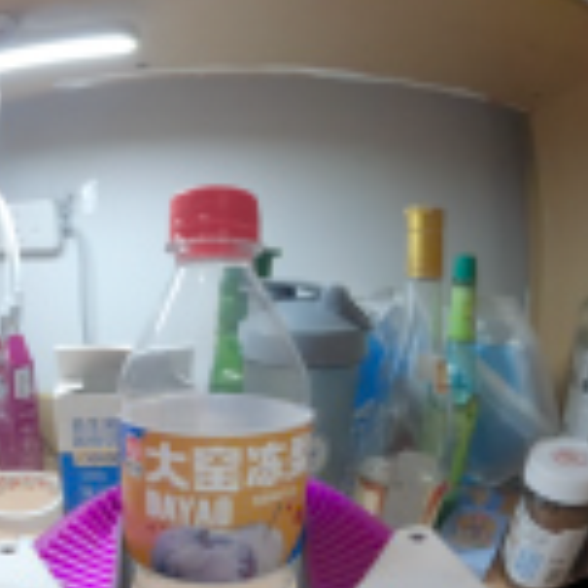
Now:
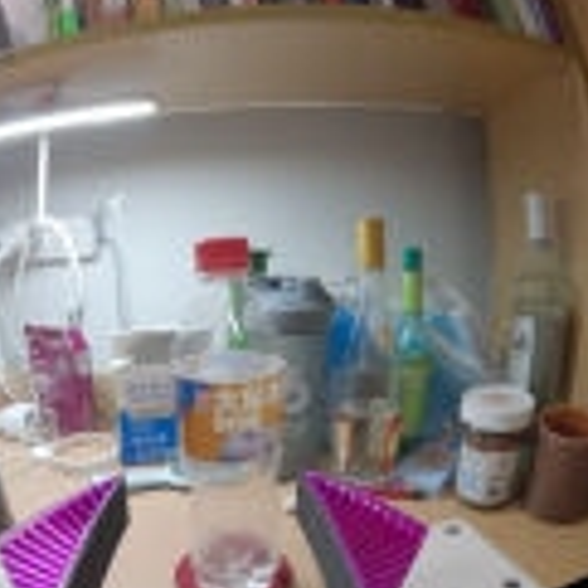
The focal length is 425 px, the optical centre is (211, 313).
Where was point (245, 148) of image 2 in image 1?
[247, 127]
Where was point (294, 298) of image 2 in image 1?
[316, 314]
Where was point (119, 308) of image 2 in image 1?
[82, 315]
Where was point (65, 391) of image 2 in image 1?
[2, 415]
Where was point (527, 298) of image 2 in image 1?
out of view
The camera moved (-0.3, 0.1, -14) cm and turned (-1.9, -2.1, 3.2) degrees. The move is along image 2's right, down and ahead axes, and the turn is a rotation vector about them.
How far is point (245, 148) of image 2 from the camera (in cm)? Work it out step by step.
In image 1: (247, 127)
Lens distortion: too large to triangulate
Depth: about 65.9 cm
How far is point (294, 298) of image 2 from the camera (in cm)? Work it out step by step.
In image 1: (316, 314)
Lens distortion: small
Corrected for the turn = (316, 314) rotated by (1.9, 2.1, -3.2) degrees = (332, 293)
Shift in x = 332 - 294 = 38 px
Pixels from centre = 332 - 211 = 121 px
Depth = (focal length * move right - pixels from centre * move ahead) / shift = (425 * (-0.3) - 121 * (-14)) / 38 = (-127.5 - (-1694)) / 38 = 1566.5 / 38 = 41.2 cm
